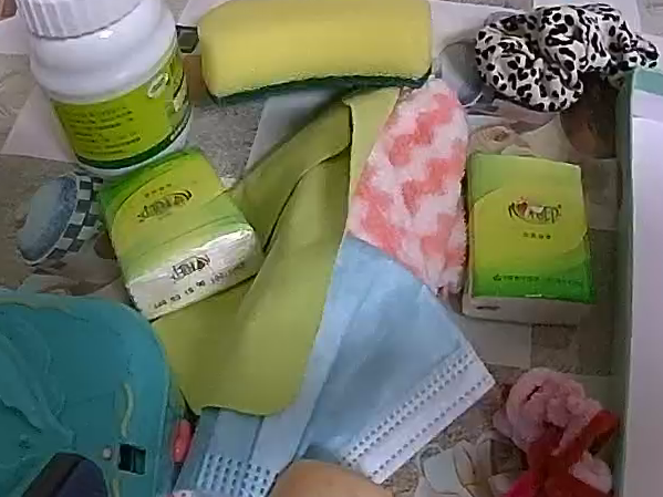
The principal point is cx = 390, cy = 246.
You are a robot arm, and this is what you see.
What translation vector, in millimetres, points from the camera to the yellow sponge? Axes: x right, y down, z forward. (-22, -92, 262)
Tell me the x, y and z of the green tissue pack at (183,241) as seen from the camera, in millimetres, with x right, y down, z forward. (-69, -8, 218)
